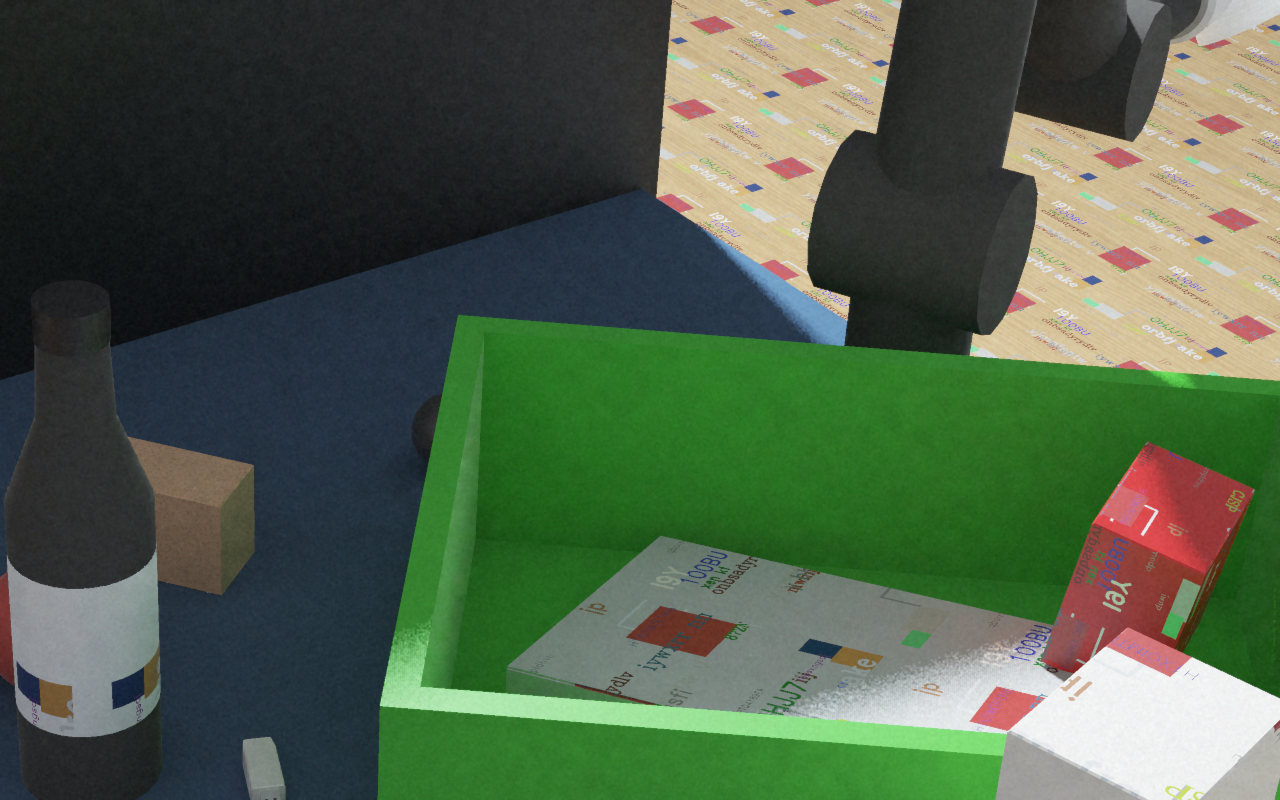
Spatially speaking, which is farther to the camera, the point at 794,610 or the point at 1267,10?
the point at 1267,10

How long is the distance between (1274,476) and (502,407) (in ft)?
1.191

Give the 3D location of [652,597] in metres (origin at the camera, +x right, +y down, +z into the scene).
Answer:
(0.006, 0.090, 1.256)

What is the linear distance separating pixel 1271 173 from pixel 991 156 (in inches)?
106.75

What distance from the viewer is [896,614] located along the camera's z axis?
1.250m

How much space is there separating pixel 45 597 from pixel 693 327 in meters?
0.529

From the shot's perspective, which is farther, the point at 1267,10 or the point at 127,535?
the point at 1267,10

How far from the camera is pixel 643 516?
1337mm

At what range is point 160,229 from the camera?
1.470 metres

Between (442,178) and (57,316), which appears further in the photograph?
(442,178)

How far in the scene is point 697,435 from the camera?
1312mm

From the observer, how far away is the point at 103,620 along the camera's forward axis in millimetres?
1113

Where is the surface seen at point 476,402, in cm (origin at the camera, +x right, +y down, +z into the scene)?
(-7.5, 0.1, 126.8)

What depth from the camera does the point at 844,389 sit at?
4.250 ft

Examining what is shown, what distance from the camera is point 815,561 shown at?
4.419ft

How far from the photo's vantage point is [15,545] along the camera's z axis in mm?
1103

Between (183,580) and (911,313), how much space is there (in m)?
0.374
